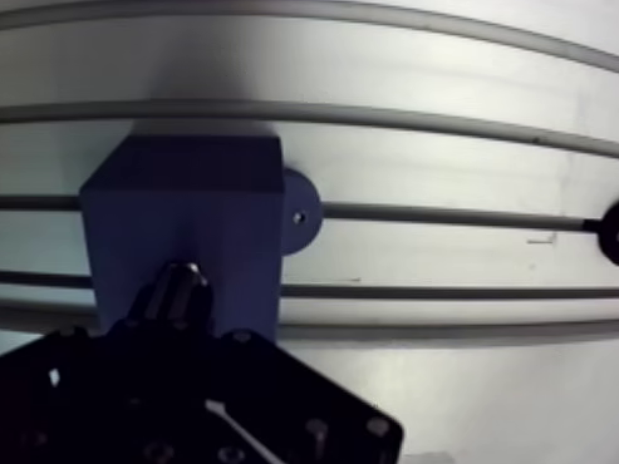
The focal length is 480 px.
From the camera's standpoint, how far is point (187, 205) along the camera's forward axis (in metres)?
0.163

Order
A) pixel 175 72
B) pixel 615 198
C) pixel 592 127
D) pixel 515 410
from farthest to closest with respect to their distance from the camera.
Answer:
pixel 515 410, pixel 615 198, pixel 592 127, pixel 175 72

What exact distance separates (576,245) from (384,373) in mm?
146

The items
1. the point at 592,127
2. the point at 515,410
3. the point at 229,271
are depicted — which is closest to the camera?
the point at 229,271

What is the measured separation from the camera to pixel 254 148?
0.679 ft

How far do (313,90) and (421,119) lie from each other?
0.189 feet

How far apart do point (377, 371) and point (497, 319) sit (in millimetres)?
85

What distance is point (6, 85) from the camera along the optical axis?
199 mm

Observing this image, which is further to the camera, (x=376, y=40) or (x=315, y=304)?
(x=315, y=304)

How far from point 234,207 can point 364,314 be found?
0.141 metres

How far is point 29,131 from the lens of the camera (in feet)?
0.692

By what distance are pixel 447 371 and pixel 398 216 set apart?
11.2 cm

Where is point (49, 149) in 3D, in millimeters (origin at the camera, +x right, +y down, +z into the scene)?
(-131, -43, 217)

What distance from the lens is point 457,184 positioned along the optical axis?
0.245 metres

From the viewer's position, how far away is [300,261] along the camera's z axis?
0.847 feet

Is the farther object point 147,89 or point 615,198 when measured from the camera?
point 615,198

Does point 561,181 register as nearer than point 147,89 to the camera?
No

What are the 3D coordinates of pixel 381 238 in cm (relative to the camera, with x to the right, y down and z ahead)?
(3.8, 0.4, 25.6)

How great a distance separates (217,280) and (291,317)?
106 mm

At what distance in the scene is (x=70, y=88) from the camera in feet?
0.671

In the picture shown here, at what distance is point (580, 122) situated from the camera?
0.233 m

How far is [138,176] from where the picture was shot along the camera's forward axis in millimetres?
171

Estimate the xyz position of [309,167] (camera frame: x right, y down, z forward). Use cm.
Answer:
(0.0, -3.2, 23.5)
